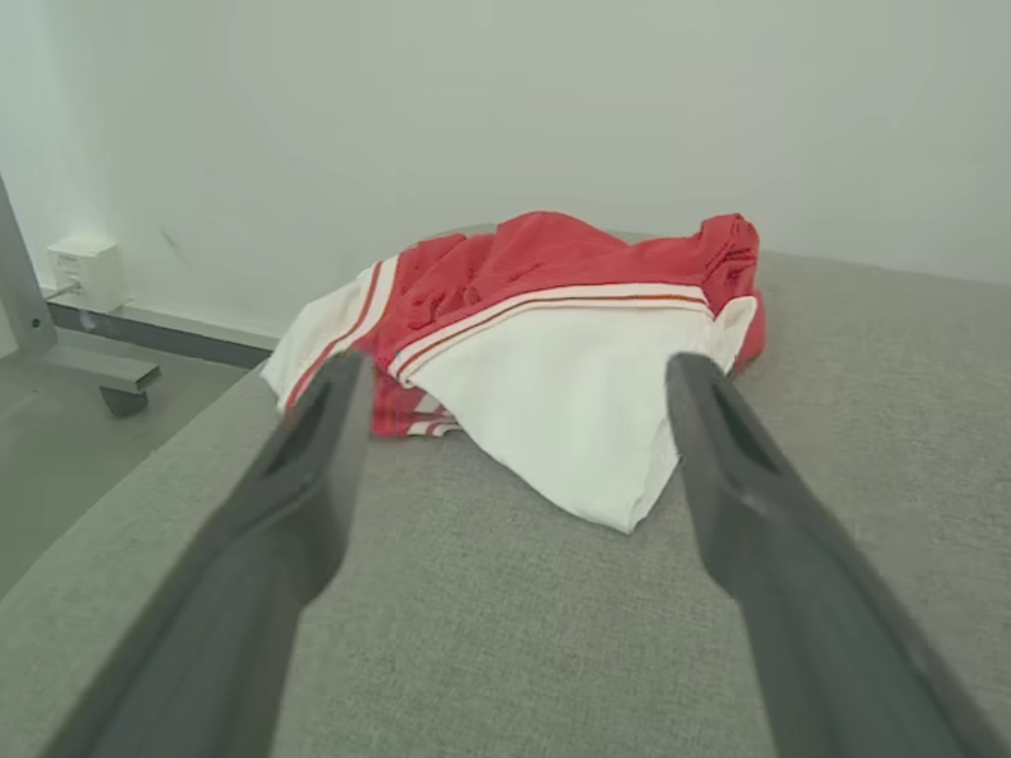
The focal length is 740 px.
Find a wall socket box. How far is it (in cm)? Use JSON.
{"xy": [86, 263], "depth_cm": 96.8}
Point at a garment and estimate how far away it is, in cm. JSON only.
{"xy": [523, 323], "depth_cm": 33.2}
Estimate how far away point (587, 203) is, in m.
0.729
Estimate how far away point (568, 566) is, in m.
0.267
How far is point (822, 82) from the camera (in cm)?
61.0
